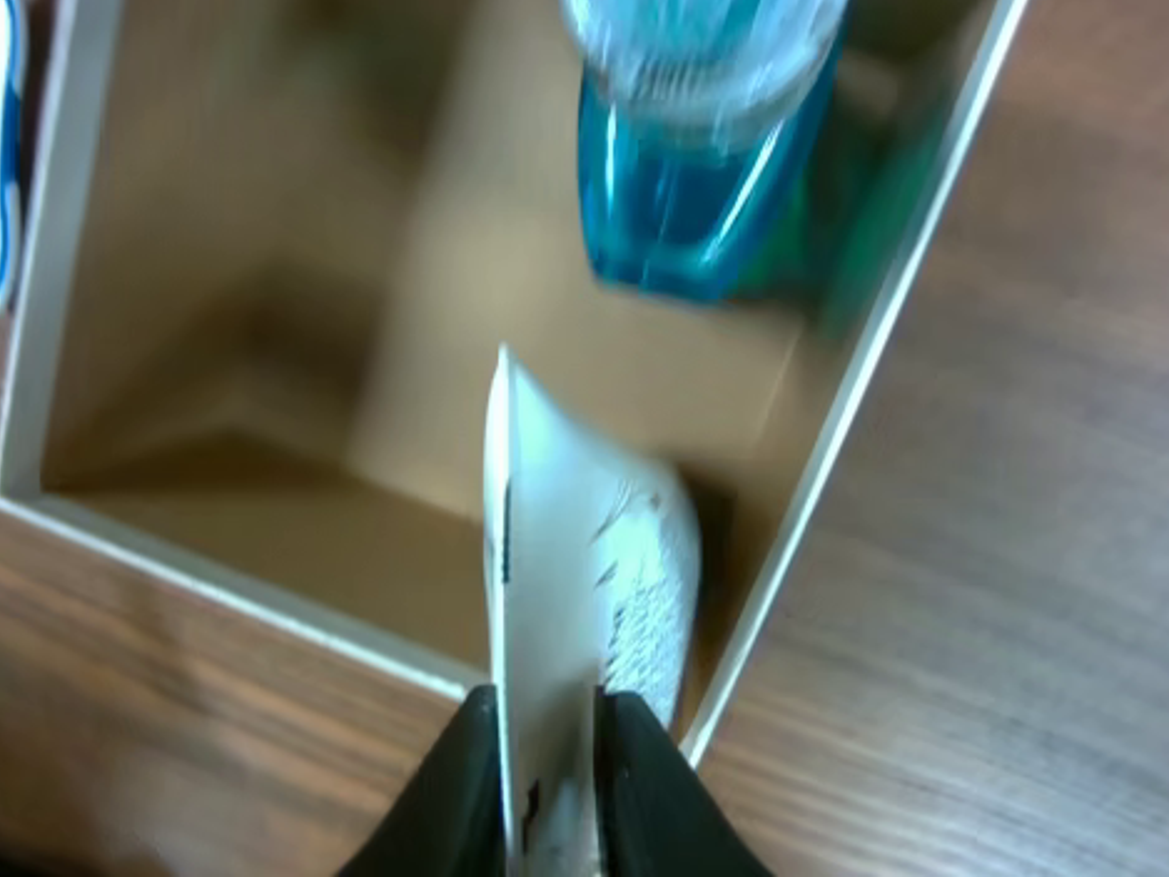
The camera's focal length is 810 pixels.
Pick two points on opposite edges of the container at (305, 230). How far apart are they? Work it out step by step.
Physical span: about 19.0 cm
Edges: (38, 147), (870, 374)
Apparent span = sqrt((870 - 38)^2 + (374 - 147)^2) = 862 px
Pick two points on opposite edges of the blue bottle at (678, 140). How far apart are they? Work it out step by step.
Physical span: about 4.7 cm
Edges: (579, 140), (813, 140)
Apparent span = 813 - 579 = 234 px
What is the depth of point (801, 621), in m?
0.28
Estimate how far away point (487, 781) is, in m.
0.07
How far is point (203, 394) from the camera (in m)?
0.27
